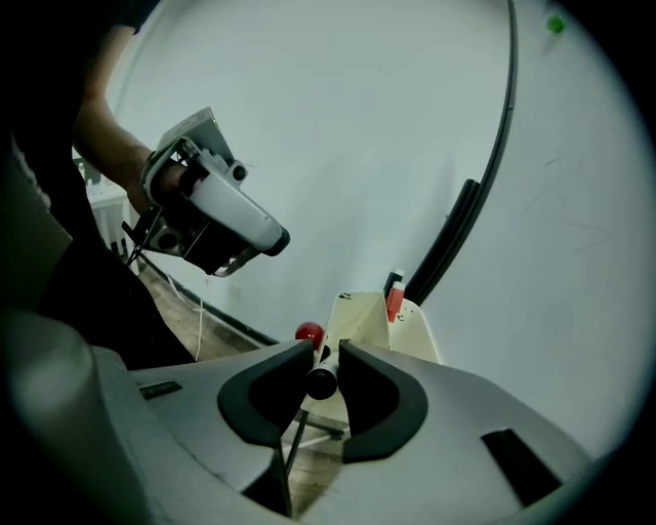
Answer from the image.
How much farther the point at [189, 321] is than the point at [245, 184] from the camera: 10 cm.
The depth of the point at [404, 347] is 16 cm.
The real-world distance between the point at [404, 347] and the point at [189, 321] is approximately 107 cm.
